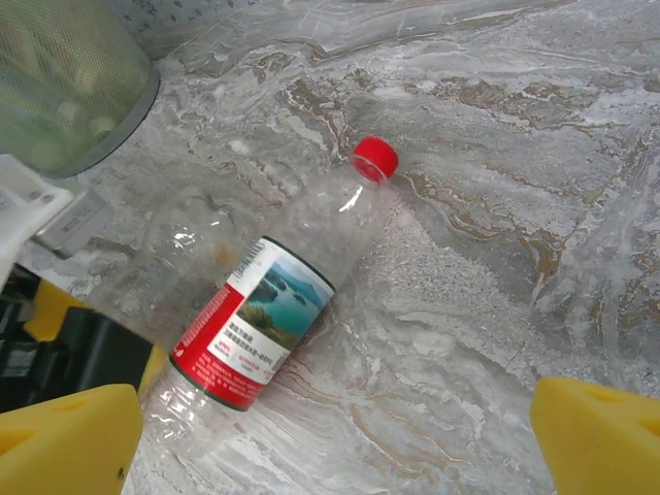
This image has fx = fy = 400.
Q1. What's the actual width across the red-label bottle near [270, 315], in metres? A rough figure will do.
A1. 0.06

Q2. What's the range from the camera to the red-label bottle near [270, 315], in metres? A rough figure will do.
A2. 0.23

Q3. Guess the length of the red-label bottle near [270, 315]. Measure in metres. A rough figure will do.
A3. 0.09

